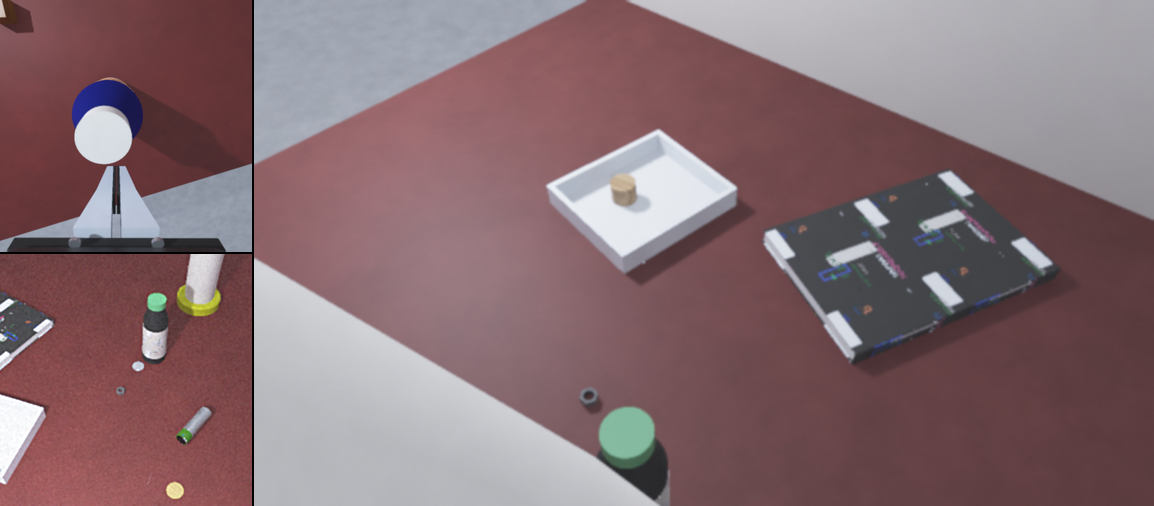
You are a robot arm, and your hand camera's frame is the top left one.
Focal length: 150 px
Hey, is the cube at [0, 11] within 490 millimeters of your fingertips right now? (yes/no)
Yes.
